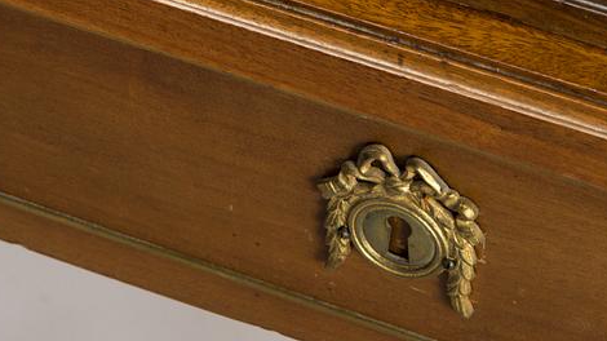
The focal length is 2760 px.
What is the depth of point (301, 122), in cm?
90.4
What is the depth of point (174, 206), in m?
0.96
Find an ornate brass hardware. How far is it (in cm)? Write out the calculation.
Position in the image: (403, 221)
Endpoints: (328, 176), (475, 268)
Apparent size = √((475 - 328)² + (268 - 176)²) = 173 px
Actual size ≈ 5.7 cm
Depth = focal length × actual size / apparent size = 2760 × 5.7 / 173 = 90.9 cm
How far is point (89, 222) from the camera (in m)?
0.99
